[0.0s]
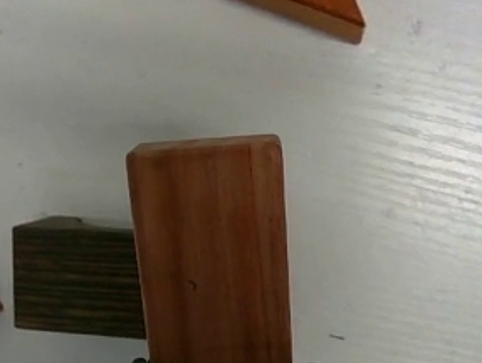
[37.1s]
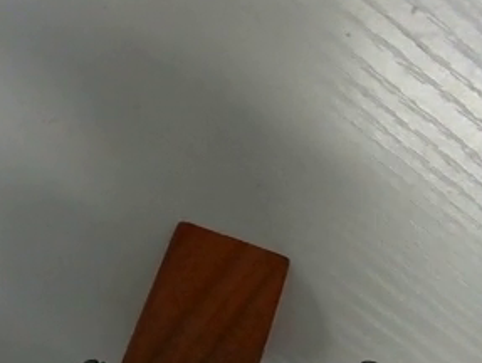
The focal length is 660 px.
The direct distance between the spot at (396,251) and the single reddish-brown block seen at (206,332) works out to 50 mm.
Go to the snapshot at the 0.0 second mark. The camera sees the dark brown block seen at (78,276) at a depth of 177 mm.
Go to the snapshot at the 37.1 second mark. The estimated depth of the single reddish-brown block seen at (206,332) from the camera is 148 mm.
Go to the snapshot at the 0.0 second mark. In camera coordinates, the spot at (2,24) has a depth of 207 mm.
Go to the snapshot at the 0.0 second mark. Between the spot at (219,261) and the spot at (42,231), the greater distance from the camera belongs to the spot at (42,231).
